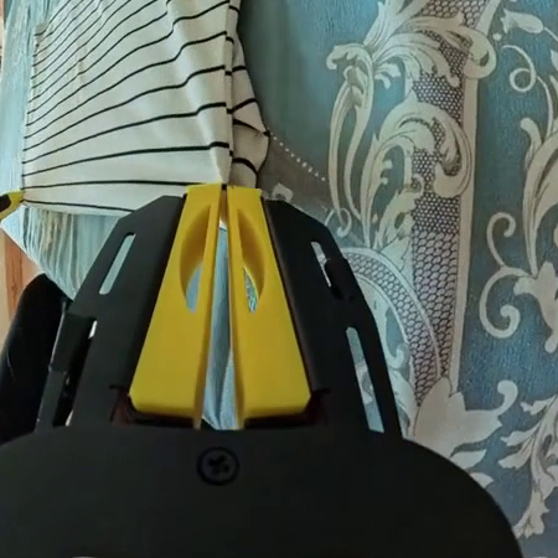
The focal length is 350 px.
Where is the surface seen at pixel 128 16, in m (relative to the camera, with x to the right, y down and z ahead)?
(-0.190, -0.336, 0.334)

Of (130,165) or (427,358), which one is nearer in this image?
(427,358)

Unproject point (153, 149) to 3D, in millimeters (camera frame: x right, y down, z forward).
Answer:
(-130, -131, 324)

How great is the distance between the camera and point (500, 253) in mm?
172

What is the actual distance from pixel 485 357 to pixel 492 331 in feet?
0.05

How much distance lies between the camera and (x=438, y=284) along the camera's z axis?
0.19 m

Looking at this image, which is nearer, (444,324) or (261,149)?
(444,324)

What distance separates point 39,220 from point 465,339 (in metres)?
0.79

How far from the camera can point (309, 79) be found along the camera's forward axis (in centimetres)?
22.5

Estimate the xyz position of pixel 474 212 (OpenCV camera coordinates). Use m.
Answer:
(0.108, -0.031, 0.174)

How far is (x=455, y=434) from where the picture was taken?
196 millimetres

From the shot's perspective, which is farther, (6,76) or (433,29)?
(6,76)

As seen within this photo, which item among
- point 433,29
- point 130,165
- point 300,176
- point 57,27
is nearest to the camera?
point 433,29

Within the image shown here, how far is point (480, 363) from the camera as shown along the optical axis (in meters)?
0.19

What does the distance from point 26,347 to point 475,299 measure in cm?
78.0

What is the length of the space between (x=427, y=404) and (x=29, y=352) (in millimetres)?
733

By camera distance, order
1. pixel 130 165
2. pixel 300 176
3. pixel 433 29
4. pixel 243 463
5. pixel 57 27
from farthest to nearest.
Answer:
1. pixel 57 27
2. pixel 130 165
3. pixel 300 176
4. pixel 433 29
5. pixel 243 463

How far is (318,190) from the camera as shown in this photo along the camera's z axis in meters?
0.24

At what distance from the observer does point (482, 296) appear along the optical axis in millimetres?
180

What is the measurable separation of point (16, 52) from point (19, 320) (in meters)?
0.99

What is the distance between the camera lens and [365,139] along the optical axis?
0.21 metres

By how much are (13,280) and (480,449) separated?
4853mm

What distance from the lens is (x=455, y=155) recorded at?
0.17m
